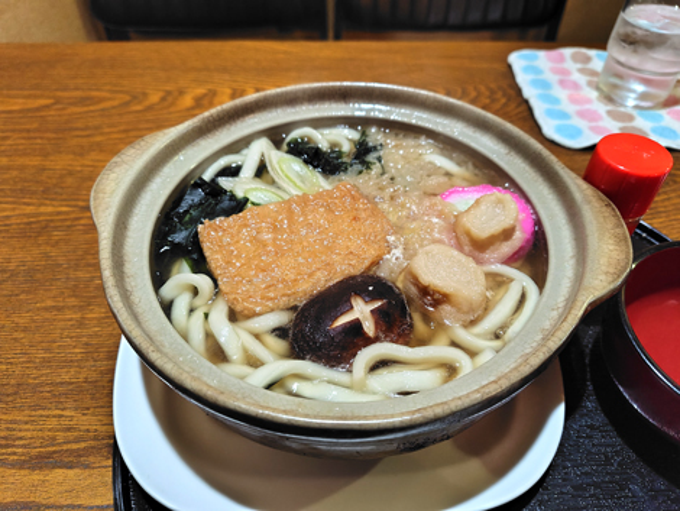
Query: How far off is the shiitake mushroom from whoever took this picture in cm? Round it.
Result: 24 centimetres
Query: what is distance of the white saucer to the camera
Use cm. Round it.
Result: 24 centimetres
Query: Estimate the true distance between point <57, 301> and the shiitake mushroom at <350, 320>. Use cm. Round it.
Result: 16 centimetres
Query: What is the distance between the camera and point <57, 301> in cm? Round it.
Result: 32 centimetres
